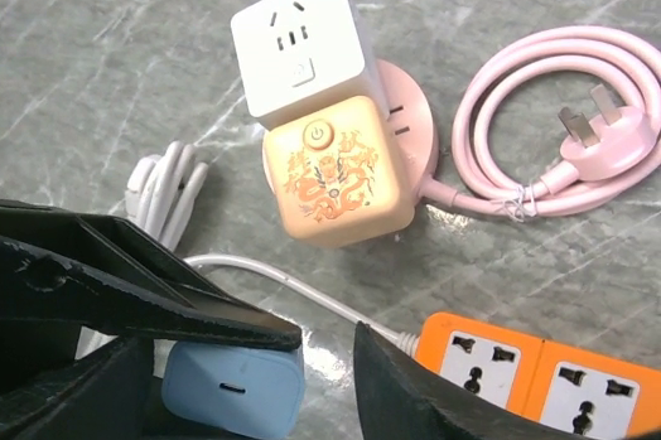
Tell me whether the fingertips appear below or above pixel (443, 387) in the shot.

Above.

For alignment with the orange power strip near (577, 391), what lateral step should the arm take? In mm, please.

Right 149 millimetres.

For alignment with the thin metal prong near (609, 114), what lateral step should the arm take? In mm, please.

Right 166 millimetres.

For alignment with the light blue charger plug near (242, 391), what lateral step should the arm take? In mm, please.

Left 2 millimetres.

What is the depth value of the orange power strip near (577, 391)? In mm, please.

~229 millimetres.

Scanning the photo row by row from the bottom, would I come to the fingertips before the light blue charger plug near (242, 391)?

No.

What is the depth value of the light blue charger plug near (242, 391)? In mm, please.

~152 millimetres.

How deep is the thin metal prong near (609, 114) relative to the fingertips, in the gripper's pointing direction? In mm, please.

~128 millimetres.

